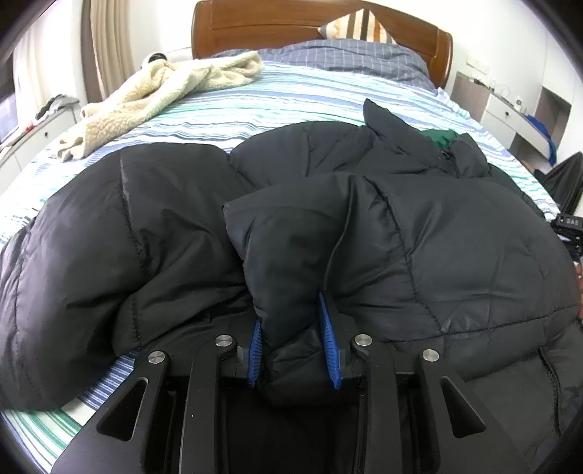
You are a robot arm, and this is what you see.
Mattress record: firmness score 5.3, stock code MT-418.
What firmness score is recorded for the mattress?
5.3
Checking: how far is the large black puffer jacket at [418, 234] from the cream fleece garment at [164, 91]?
46.2 centimetres
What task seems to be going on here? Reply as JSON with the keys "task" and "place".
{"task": "handling or folding a jacket", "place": "on a bed"}
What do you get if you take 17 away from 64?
Taking 17 away from 64 leaves 47.
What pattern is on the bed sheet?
Stripes
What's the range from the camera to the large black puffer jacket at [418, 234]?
12.4 centimetres
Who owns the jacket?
I can't tell from the photo who owns the jacket.
